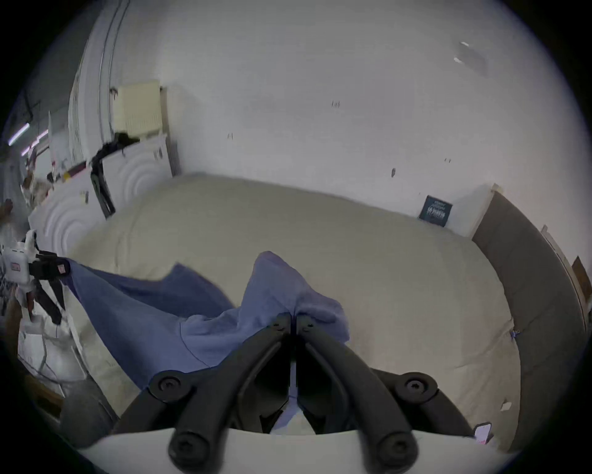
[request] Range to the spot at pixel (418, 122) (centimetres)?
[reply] ~57.6 cm
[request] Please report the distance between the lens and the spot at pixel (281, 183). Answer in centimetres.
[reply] ~103.2 cm
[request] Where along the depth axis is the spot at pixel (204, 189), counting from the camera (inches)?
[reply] ~35.6 in
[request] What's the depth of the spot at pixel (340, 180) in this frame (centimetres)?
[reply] ~89.9 cm
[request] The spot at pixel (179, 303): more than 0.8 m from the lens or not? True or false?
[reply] false
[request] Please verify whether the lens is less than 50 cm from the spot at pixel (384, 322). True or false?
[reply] true
